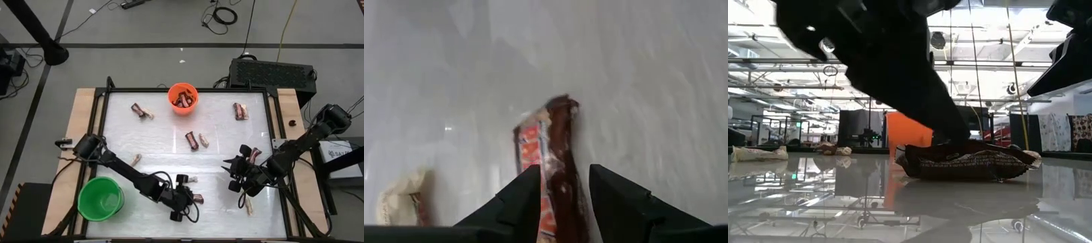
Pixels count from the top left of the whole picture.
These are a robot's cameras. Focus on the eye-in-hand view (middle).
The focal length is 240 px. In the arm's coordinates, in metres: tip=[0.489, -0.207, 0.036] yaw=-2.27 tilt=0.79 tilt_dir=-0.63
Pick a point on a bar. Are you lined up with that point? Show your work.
Bar: pixel (557, 161)
Going straight down, the gripper lands at: (565, 196)
Error right in the picture ≈ -0.003 m
Error up in the picture ≈ 0.022 m
Picture right, in the arm's axes = (cos(yaw), sin(yaw)) = (cos(-2.27), sin(-2.27)) = (-0.644, -0.765)
Picture up, in the arm's axes = (-sin(yaw), cos(yaw)) = (0.765, -0.644)
Move = error right × picture right + error up × picture up = -0.003 × (-0.644, -0.765) + 0.022 × (0.765, -0.644) = (0.019, -0.012) m
Target = tip + move = (0.489, -0.207) + (0.019, -0.012) = (0.508, -0.219) m
Distance to move = √(0.019² + (-0.012)²) = 0.022 m
Lined up (within 0.02 m)? 0.022 ≥ 0.02, so no
